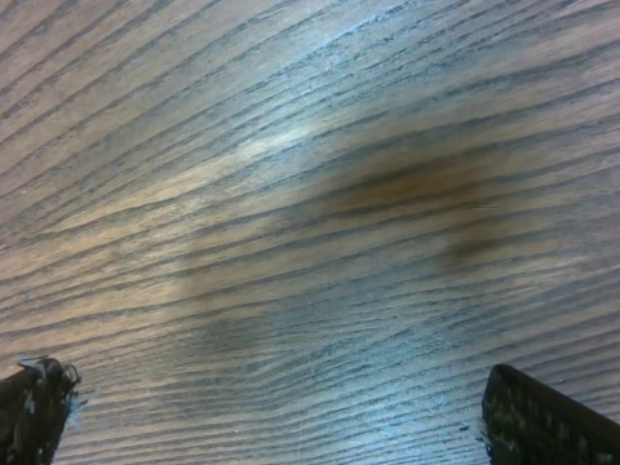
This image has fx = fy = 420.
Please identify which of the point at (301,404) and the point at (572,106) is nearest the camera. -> point at (572,106)
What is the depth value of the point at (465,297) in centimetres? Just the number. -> 13.5
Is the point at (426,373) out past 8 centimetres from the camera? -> Yes
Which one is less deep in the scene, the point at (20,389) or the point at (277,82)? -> point at (20,389)
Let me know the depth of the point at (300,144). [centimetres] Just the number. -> 13.2
